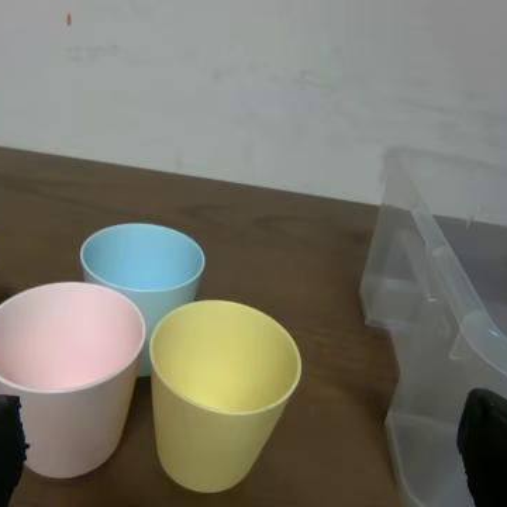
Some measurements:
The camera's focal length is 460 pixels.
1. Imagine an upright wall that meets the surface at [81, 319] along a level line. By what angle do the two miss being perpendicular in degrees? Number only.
81
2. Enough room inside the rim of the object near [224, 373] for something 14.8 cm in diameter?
No.
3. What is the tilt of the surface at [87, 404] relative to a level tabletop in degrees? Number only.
83
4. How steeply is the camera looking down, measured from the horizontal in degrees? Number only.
32
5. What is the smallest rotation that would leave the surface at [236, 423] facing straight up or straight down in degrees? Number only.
82
